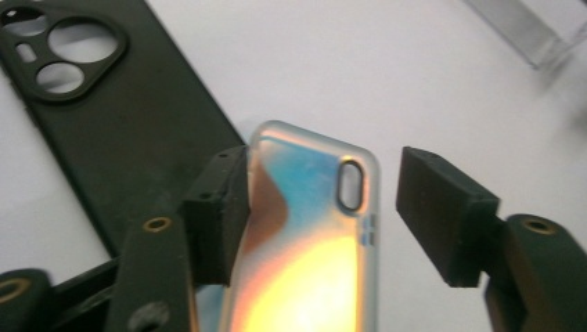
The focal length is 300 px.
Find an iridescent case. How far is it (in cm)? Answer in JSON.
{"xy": [302, 288], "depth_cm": 14.5}
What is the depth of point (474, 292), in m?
0.179
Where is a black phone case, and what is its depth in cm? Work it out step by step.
Location: (137, 127)
Edge pixels: (45, 136), (181, 57)
Span in the image = √((181 − 45)² + (136 − 57)²) = 157 px
True span ≈ 7.6 cm
Depth = focal length × true span / span in the image = 300 × 7.6 / 157 = 14.5 cm
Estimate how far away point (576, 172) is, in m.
0.258
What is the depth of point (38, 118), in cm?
13.4
